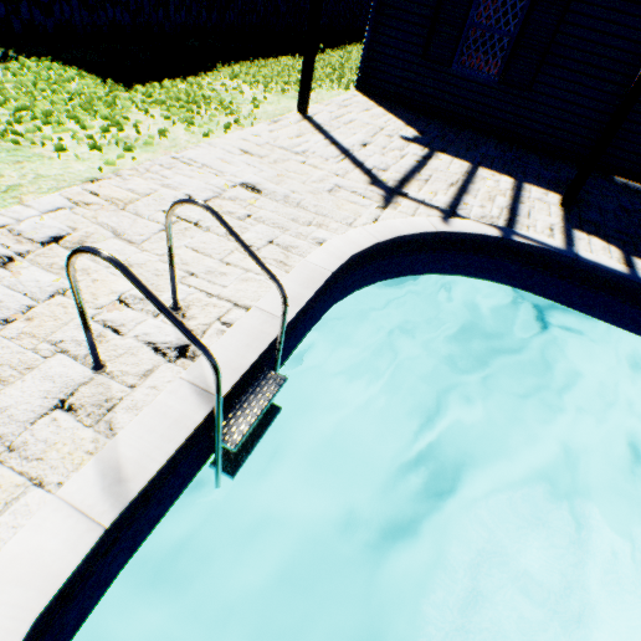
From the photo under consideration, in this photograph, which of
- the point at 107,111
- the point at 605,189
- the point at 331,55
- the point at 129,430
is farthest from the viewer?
the point at 331,55

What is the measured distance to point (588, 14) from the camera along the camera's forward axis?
7108 mm

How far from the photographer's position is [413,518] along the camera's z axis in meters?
4.65

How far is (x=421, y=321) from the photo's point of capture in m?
5.84

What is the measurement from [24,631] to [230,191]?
3.96m

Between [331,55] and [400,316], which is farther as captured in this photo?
[331,55]

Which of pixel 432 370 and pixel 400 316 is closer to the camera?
pixel 400 316

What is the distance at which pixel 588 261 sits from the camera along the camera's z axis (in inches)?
188

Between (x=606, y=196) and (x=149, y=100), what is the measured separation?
26.5 ft

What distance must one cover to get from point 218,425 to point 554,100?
9.42 metres

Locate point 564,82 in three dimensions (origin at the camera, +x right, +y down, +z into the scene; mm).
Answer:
(4921, -4778, 7772)

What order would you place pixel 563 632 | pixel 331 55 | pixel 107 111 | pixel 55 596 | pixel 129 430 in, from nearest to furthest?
pixel 55 596
pixel 129 430
pixel 563 632
pixel 107 111
pixel 331 55

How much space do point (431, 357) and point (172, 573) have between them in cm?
462

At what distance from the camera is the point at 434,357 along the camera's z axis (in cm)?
642

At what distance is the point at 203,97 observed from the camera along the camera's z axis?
6.99 meters

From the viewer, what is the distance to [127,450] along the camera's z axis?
2.11 metres

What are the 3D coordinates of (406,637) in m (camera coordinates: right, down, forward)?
(0.84, 3.07, 3.78)

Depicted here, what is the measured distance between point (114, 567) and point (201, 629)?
6.63 feet

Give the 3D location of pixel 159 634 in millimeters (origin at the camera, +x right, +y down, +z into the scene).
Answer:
(-1403, 2759, 3555)

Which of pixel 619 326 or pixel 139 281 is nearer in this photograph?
pixel 139 281

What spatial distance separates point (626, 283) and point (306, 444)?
449 centimetres

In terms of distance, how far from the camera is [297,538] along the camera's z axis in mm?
4300

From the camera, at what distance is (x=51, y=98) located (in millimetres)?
5528
